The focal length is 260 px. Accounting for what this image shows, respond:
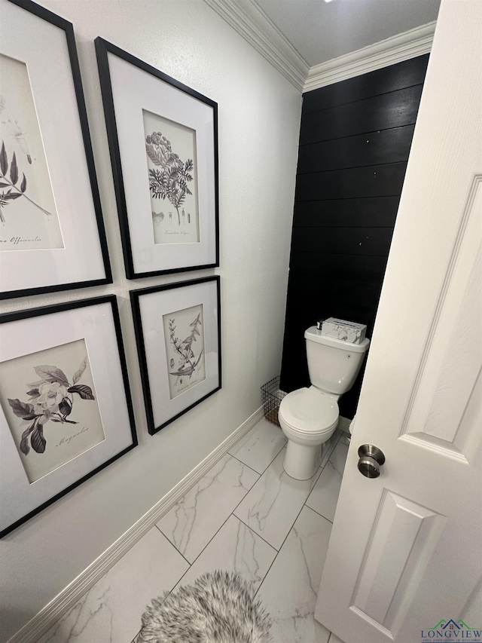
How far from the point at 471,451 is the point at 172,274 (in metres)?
1.11

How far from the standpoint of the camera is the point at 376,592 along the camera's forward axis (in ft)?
2.73

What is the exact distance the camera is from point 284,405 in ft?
5.31

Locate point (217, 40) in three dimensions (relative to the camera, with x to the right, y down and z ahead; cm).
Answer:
(-10, -120, 110)

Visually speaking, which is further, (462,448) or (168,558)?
(168,558)

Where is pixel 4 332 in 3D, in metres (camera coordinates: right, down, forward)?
(-0.66, 0.03, 0.72)

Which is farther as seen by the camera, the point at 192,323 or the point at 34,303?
the point at 192,323

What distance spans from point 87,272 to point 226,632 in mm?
1467

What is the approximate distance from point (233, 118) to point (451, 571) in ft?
6.04

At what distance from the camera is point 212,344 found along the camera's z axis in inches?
57.2

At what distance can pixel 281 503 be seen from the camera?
1.50m

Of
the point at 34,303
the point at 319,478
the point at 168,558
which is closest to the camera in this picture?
the point at 34,303

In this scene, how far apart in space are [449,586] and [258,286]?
1465 millimetres

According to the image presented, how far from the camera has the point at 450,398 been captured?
0.58 m

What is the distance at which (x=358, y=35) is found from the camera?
1300 mm

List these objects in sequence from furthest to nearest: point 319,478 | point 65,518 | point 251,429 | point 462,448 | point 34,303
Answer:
point 251,429 → point 319,478 → point 65,518 → point 34,303 → point 462,448

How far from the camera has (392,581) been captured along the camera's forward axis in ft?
2.58

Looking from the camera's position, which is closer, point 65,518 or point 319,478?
point 65,518

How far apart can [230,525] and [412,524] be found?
3.36 feet

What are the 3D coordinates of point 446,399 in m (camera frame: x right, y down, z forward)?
(0.46, 0.17, 0.58)

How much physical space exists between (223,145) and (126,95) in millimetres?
505

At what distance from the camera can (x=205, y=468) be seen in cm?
166

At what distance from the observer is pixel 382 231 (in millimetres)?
1582
